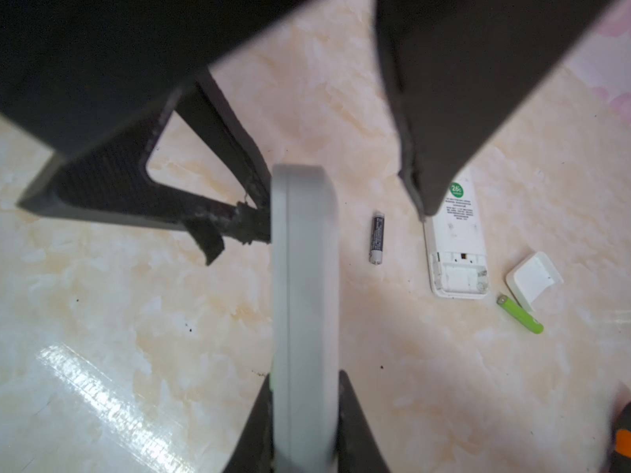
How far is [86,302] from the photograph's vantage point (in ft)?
0.53

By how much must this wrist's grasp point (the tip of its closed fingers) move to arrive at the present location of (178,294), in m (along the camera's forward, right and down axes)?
(0.084, -0.089, -0.013)

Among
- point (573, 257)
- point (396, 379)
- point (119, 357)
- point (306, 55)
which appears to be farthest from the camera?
point (573, 257)

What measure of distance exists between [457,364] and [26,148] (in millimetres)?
359

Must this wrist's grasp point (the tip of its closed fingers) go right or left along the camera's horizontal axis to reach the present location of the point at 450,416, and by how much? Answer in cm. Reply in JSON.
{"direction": "right", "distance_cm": 11.0}

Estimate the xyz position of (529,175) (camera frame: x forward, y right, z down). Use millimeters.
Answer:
(319, 245, -65)

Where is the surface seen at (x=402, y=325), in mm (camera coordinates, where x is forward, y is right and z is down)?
(221, 71, 69)

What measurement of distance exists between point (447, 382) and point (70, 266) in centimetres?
28.6

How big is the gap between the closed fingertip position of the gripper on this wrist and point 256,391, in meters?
0.10

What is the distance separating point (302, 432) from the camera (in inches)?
2.44

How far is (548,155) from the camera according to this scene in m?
0.34

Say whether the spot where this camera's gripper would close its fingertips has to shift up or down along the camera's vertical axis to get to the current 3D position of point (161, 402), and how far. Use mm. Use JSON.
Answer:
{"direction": "down", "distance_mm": 46}

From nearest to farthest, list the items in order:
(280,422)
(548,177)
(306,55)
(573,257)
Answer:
(280,422) → (306,55) → (573,257) → (548,177)

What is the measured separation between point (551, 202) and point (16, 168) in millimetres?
493

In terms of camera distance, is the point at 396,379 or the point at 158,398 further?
the point at 396,379

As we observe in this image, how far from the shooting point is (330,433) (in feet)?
0.21

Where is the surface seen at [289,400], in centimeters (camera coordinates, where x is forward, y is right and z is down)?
(6.1, -0.6, 3.6)

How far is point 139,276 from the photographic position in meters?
0.17

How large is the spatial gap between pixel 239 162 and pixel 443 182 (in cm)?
7.2

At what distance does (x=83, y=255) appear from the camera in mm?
168

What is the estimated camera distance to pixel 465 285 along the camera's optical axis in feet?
0.79

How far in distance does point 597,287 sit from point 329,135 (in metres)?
0.32

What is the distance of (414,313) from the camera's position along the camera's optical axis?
22.7 centimetres

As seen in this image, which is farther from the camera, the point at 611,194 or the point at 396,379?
the point at 611,194

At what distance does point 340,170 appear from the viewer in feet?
0.80

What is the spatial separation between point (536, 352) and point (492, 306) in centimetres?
5.5

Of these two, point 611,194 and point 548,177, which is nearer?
point 548,177
